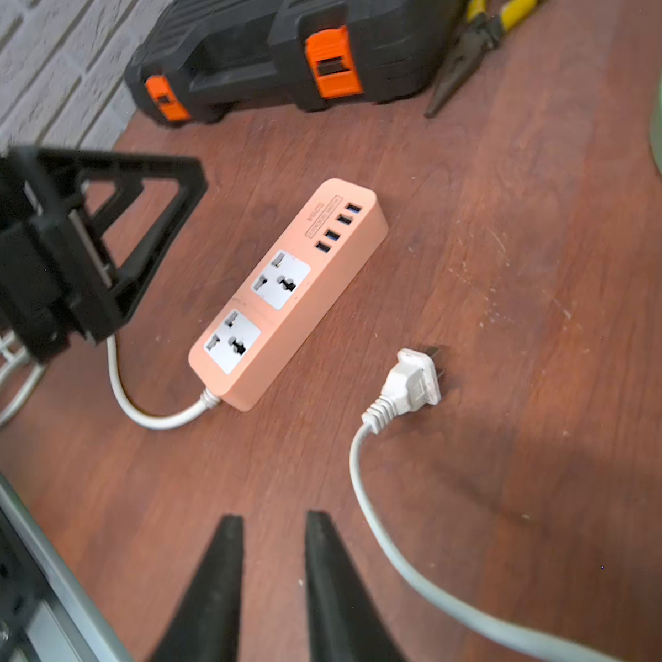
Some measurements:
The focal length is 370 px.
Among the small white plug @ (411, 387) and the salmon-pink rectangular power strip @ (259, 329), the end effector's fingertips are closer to the small white plug.
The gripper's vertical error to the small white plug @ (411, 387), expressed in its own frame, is 23 mm down.
